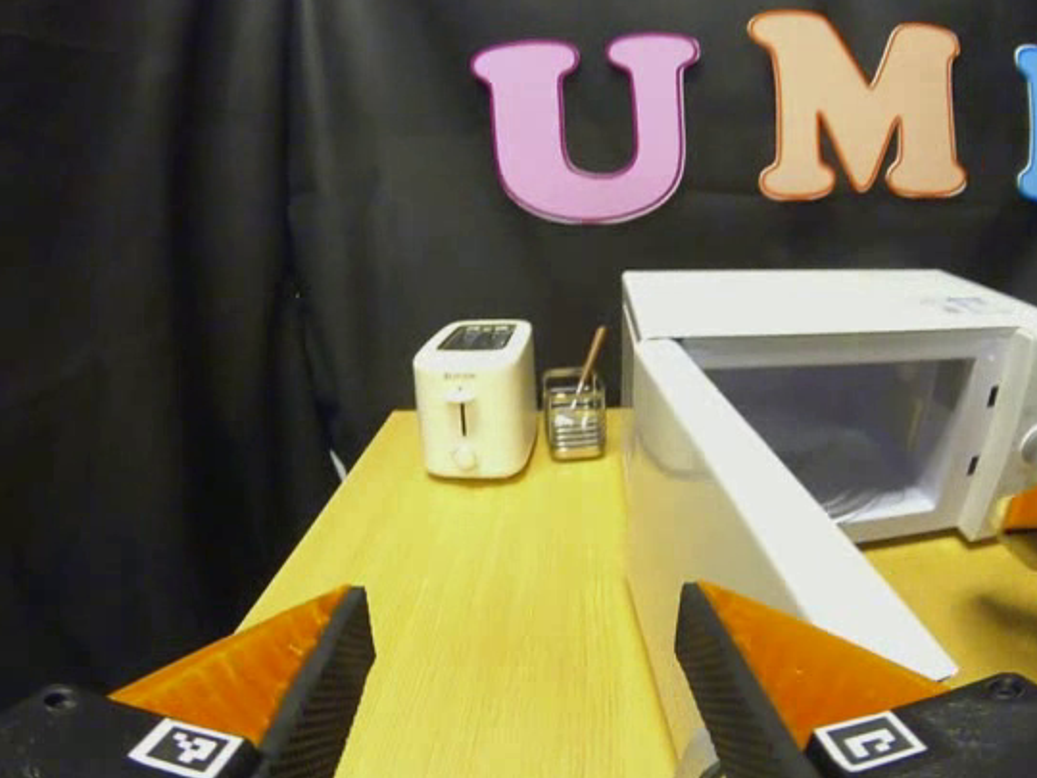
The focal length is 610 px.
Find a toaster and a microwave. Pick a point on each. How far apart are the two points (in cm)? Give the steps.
Toaster: at (473, 367), depth ≈ 63.9 cm
Microwave: at (849, 396), depth ≈ 60.5 cm
Difference across the image ≈ 41.5 cm
Depth difference = 63.9 − 60.5 = 3.4 cm
Straight-line distance = √(difference across the image² + depth difference²) = √(41.5² + 3.4²) = 41.6 cm
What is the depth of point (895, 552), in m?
0.467
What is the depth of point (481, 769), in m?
0.286
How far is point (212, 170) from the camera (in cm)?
69.6
